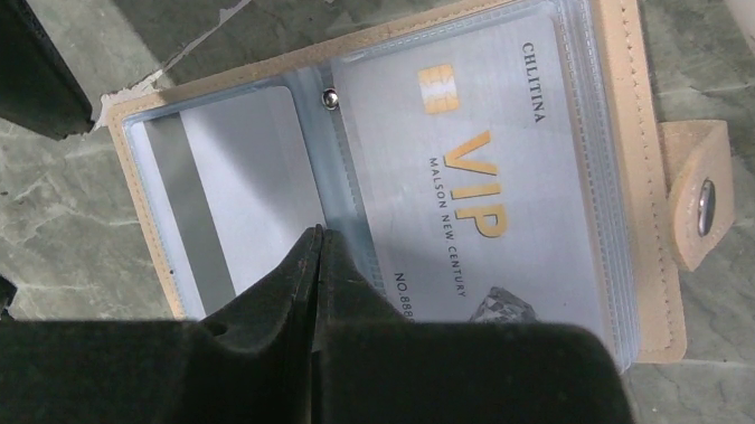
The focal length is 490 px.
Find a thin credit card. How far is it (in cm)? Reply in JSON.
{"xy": [455, 103], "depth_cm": 11.7}
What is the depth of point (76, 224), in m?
0.191
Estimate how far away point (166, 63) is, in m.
0.160
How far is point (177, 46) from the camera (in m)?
0.157
